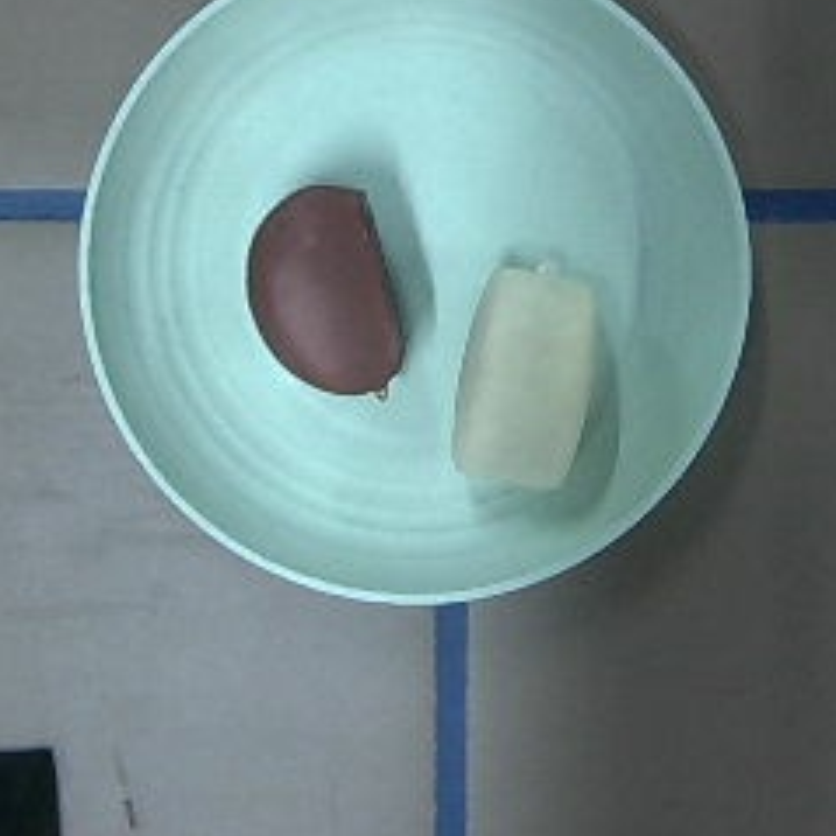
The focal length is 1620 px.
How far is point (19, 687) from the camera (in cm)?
51.8
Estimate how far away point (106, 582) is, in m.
0.52
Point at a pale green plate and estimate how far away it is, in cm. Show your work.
Pixel: (445, 75)
Endpoints: (82, 269), (750, 269)
Size in the image = 750 - 82 = 668 px
True size: about 20.0 cm
Distance from the camera = focal length * true size / size in the image = 1620 * 20.0 / 668 = 48.5 cm
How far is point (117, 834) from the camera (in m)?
0.52
